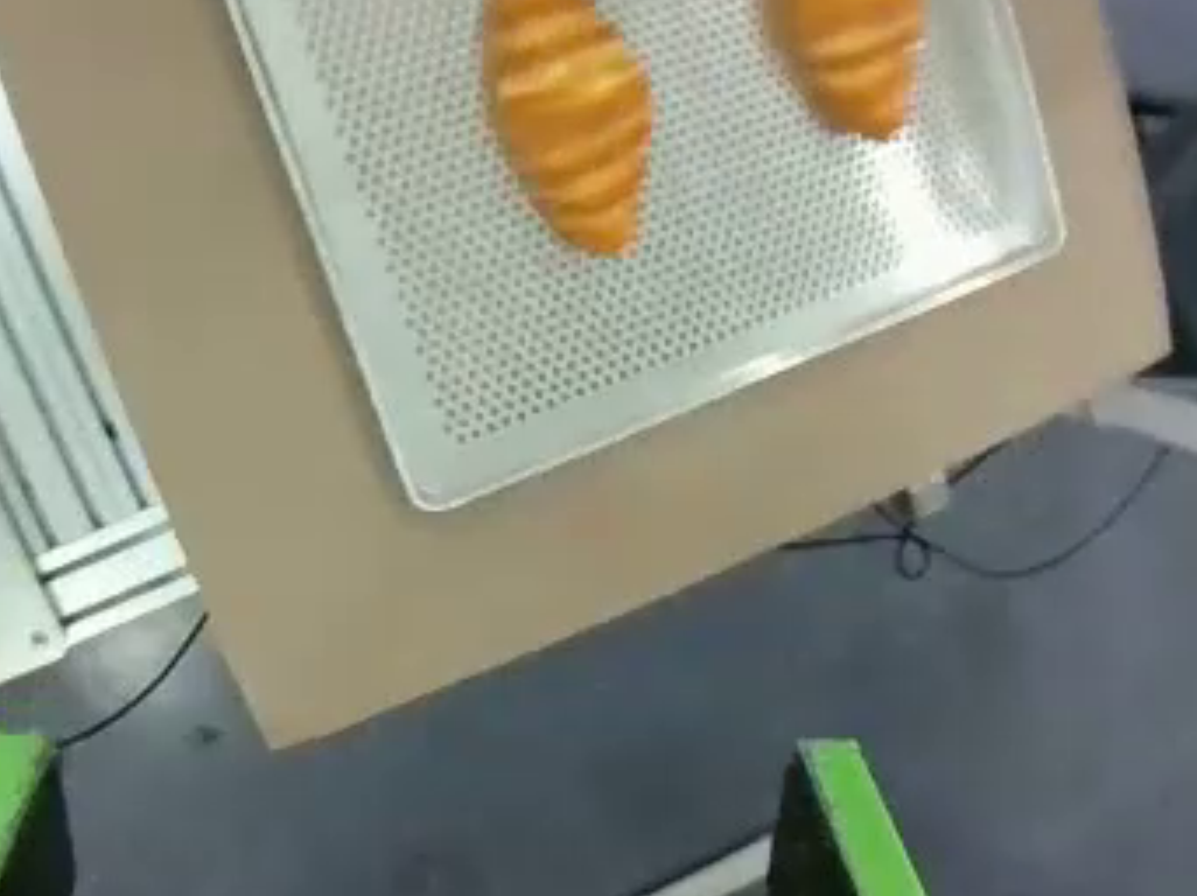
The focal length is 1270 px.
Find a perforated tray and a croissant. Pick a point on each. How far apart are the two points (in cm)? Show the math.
Perforated tray: pixel (516, 351), depth ≈ 61.9 cm
Croissant: pixel (572, 106), depth ≈ 56.0 cm
Offset across the image ≈ 11.1 cm
Depth offset = 61.9 − 56.0 = 5.9 cm
Distance = √(offset across the image² + depth offset²) = √(11.1² + 5.9²) = 12.6 cm
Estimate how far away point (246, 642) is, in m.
0.620
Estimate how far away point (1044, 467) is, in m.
1.751
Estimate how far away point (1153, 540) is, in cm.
182.9
